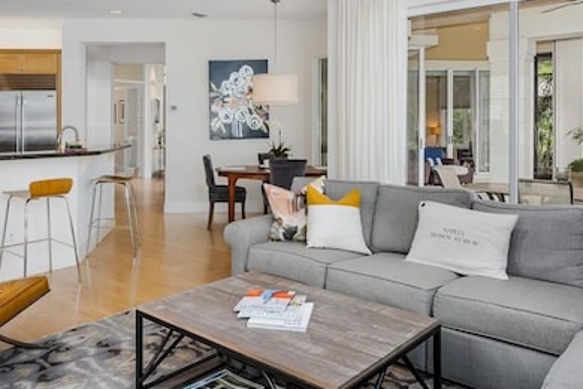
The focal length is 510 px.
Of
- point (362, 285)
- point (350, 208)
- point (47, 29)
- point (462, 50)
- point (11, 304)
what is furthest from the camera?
point (47, 29)

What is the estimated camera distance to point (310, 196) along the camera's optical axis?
3.67 metres

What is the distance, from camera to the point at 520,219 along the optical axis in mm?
2987

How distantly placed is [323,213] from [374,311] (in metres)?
1.26

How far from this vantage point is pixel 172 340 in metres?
3.01

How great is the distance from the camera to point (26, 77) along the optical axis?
720cm

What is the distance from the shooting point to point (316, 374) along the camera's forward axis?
1.78m

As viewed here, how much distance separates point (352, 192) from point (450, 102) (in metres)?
1.62

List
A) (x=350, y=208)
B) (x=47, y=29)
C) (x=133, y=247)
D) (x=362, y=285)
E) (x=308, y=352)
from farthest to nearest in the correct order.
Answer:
(x=47, y=29)
(x=133, y=247)
(x=350, y=208)
(x=362, y=285)
(x=308, y=352)

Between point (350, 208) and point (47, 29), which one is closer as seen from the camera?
point (350, 208)

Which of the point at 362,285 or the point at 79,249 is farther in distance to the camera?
the point at 79,249

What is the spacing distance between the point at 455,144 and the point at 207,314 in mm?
3342

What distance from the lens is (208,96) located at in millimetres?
7543

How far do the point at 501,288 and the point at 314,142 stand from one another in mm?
5098

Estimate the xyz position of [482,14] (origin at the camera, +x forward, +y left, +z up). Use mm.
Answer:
(4187, -1543, 1468)

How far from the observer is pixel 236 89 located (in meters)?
7.52

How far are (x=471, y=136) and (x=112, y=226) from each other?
4.32m

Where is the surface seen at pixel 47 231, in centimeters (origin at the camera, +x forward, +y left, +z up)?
(453, 221, -33)

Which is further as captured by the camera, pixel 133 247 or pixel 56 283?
pixel 133 247

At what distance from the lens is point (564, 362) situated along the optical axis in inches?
76.7

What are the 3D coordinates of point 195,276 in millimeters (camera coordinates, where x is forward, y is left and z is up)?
(4437, 841, -703)

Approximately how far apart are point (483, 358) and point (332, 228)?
1.31m

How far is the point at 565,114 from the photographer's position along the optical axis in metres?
4.11
